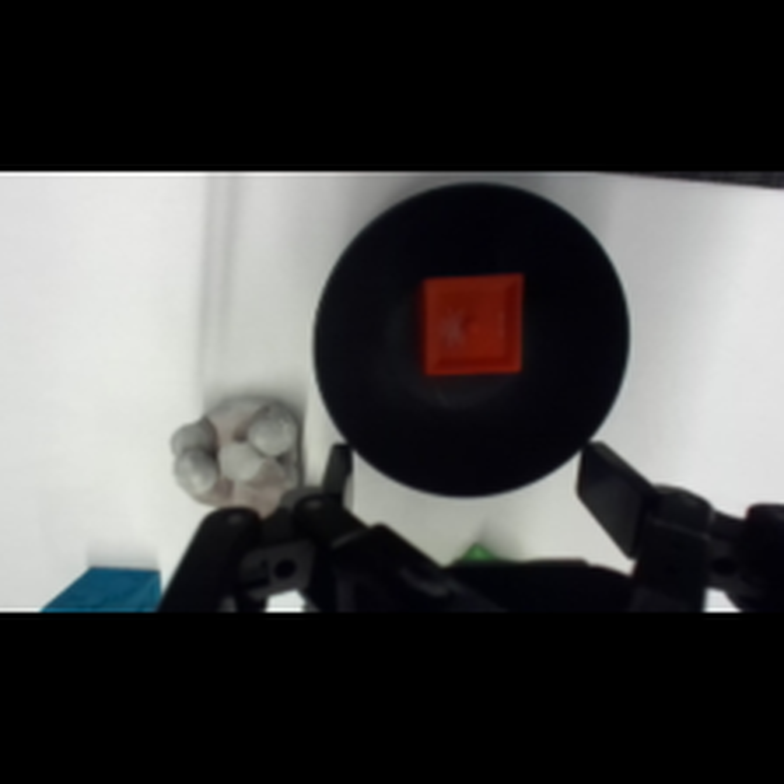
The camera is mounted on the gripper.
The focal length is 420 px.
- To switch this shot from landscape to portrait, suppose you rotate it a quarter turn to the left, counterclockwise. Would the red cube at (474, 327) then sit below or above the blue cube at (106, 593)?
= above
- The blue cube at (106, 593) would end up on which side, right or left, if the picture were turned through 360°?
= left
